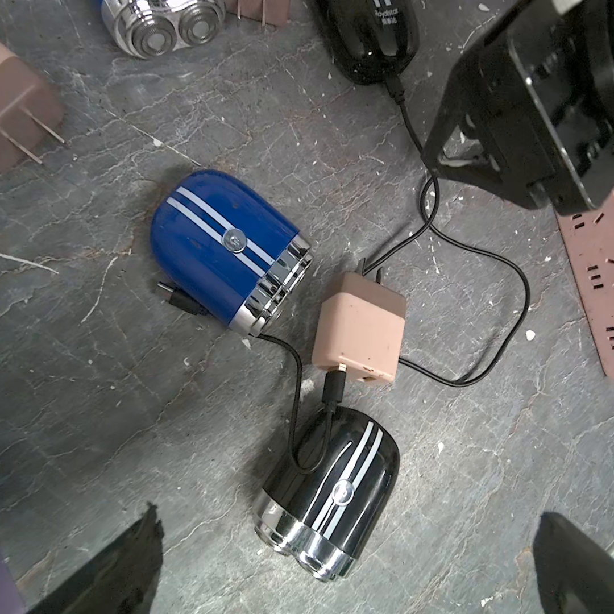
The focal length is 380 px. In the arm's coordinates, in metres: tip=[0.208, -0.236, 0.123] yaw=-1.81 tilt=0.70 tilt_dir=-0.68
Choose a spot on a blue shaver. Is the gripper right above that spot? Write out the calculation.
Blue shaver: pixel (234, 257)
Going straight down, the gripper lands at: (287, 475)
Gap right in the picture ~ -0.026 m
Gap up in the picture ~ 0.090 m
Picture right, in the arm's axes = (cos(yaw), sin(yaw)) = (cos(-1.81), sin(-1.81)) = (-0.237, -0.972)
Picture up, in the arm's axes = (-sin(yaw), cos(yaw)) = (0.972, -0.237)
Move = gap right * picture right + gap up * picture up = -0.026 * (-0.237, -0.972) + 0.090 * (0.972, -0.237) = (0.094, 0.004) m
Target = tip + move = (0.208, -0.236) + (0.094, 0.004) = (0.302, -0.232) m
Distance to move = sqrt(0.094**2 + 0.004**2) = 0.094 m
Lined up (within 0.02 m)? 0.094 >= 0.02, so no
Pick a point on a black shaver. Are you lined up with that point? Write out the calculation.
Black shaver: pixel (322, 501)
Going straight down, the gripper lands at: (287, 475)
Gap right in the picture ~ 0.015 m
Gap up in the picture ~ -0.011 m
Picture right, in the arm's axes = (cos(yaw), sin(yaw)) = (cos(-1.81), sin(-1.81)) = (-0.237, -0.972)
Picture up, in the arm's axes = (-sin(yaw), cos(yaw)) = (0.972, -0.237)
Move = gap right * picture right + gap up * picture up = 0.015 * (-0.237, -0.972) + (-0.011) * (0.972, -0.237) = (-0.014, -0.012) m
Target = tip + move = (0.208, -0.236) + (-0.014, -0.012) = (0.194, -0.248) m
Distance to move = sqrt((-0.014)**2 + (-0.012)**2) = 0.018 m
Lined up (within 0.02 m)? 0.018 < 0.02, so yes
